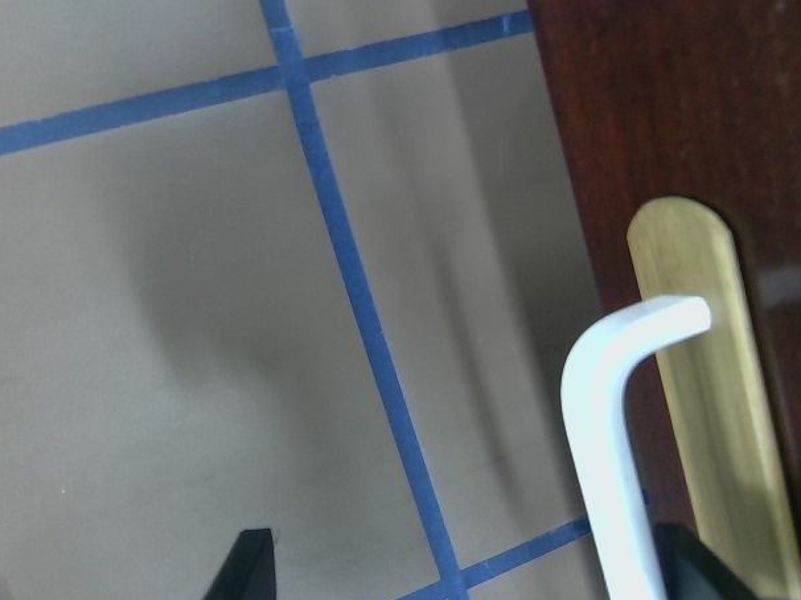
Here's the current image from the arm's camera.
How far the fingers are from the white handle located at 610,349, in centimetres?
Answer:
Looks like 6.7 cm.
